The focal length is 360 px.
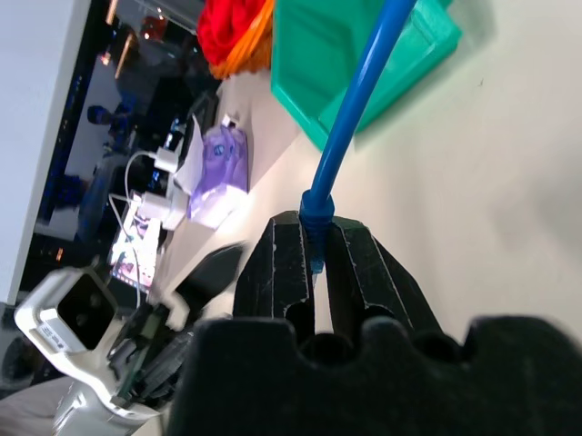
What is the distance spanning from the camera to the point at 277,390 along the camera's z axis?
1.96 inches

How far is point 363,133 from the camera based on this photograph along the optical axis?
27.7 centimetres

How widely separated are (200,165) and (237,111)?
0.18m

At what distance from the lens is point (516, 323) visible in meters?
0.06

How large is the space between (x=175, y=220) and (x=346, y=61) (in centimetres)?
46.5

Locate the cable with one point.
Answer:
[317, 213]

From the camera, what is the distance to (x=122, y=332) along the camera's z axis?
22.6 centimetres

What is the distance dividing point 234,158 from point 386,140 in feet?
0.83

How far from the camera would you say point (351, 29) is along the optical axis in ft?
1.04

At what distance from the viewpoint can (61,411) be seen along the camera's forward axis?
9.49 inches

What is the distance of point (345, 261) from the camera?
78 millimetres

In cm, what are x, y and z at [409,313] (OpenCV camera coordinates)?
(2.2, 1.7, 6.5)

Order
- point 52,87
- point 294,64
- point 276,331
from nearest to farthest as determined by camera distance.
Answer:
point 276,331
point 294,64
point 52,87

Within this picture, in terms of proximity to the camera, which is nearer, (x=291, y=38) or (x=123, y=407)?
(x=123, y=407)

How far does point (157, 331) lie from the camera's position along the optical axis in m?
0.22

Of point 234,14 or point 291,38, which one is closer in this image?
point 291,38

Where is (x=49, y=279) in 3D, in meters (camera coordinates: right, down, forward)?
(-0.151, 0.039, 0.227)

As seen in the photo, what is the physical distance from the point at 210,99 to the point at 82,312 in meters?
0.53
